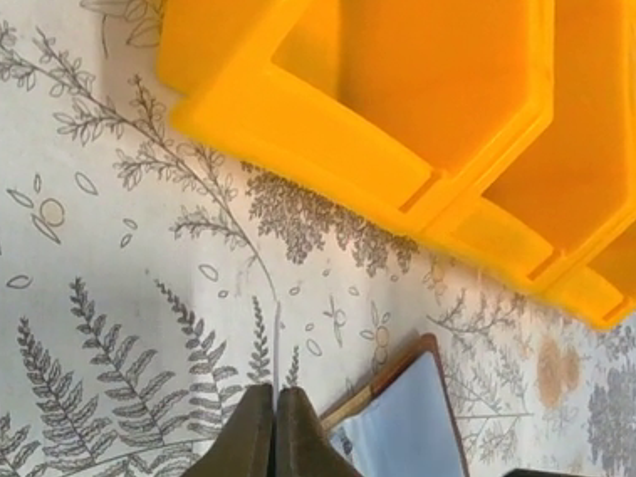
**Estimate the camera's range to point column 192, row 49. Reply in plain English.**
The range from the camera to point column 192, row 49 is 21.4 cm.

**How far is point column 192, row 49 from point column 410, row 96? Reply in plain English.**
Point column 192, row 49 and point column 410, row 96 are 10.4 cm apart.

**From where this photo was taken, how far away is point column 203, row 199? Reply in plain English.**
Measured from the camera, point column 203, row 199 is 23.7 cm away.

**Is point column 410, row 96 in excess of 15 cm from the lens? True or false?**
true

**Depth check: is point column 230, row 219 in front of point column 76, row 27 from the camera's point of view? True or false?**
false

